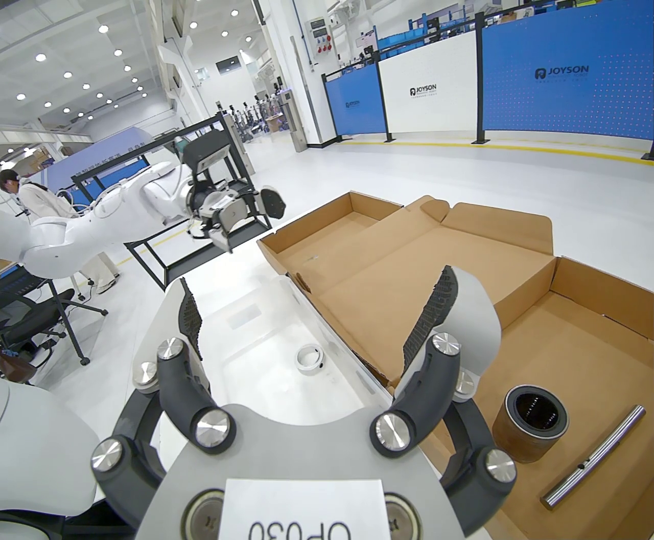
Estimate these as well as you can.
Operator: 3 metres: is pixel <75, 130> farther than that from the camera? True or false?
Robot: true
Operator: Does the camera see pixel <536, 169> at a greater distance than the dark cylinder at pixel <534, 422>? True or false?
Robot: true
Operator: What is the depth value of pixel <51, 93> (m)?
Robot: 4.42 metres
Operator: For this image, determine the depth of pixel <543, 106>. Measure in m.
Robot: 2.07 metres
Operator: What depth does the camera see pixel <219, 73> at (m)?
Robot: 5.01 metres
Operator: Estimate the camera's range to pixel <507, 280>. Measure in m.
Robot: 0.33 metres
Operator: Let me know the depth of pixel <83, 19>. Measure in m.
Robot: 3.24 metres
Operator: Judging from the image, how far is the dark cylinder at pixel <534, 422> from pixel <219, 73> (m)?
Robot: 6.67 metres
